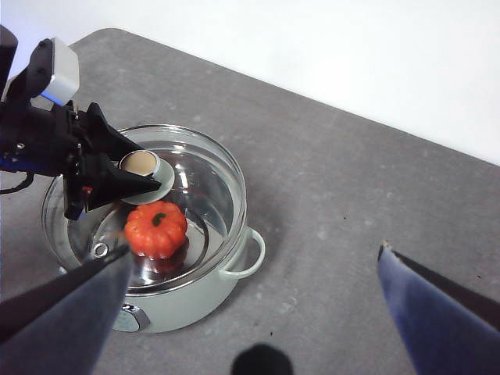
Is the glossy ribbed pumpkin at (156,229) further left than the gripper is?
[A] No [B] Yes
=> B
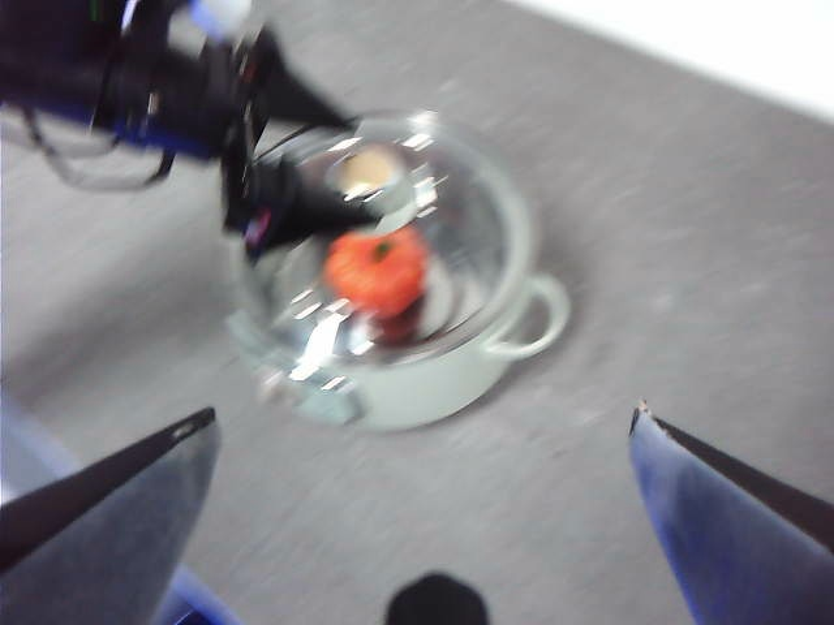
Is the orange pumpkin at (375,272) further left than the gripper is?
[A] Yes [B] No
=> A
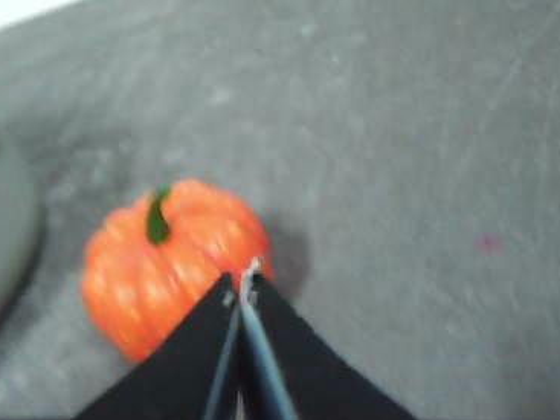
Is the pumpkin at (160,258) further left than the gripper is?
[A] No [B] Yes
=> B
